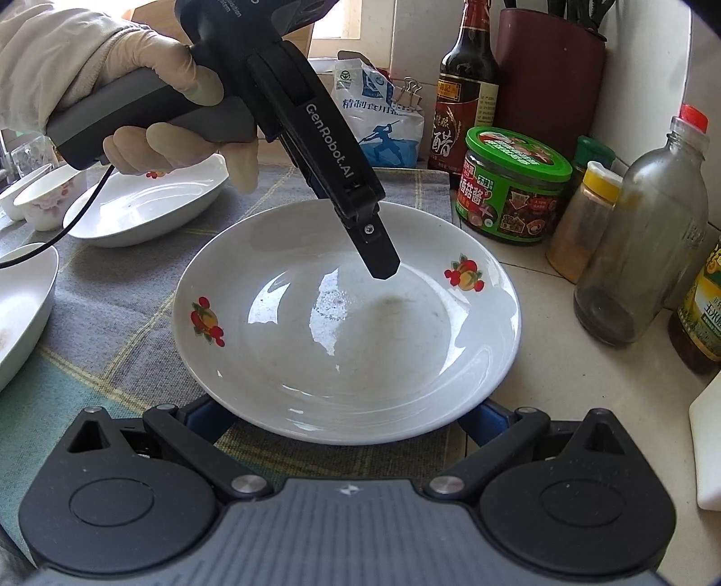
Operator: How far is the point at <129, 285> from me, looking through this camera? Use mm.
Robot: The point at <129, 285> is at a depth of 205 millimetres.
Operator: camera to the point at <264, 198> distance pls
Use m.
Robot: The estimated depth of the point at <264, 198> from the camera is 0.303 metres.
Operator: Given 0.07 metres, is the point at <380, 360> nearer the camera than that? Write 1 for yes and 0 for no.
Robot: 0
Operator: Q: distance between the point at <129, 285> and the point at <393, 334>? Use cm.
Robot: Between the point at <129, 285> and the point at <393, 334>, the distance is 18.9 centimetres.
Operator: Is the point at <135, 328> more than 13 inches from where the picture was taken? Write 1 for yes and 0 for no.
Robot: 0
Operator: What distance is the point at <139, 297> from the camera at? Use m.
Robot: The point at <139, 297> appears at a camera distance of 0.197 metres.
